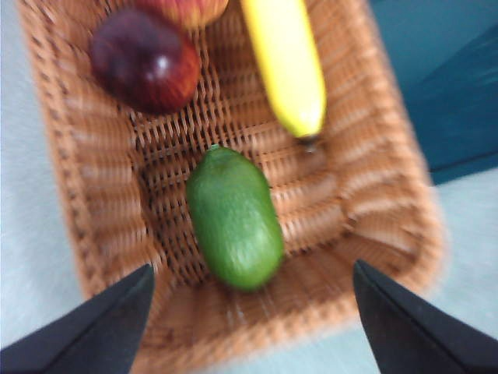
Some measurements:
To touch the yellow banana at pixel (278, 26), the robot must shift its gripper 0.6 inches to the right, 3.4 inches up and 5.5 inches forward.
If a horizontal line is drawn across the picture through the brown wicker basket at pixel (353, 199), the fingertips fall below it.
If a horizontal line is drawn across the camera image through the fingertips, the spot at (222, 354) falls below it.
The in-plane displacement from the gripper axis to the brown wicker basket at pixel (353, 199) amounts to 2.6 inches to the right and 0.8 inches down.
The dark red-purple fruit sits 5.3 inches from the gripper's fingertips.
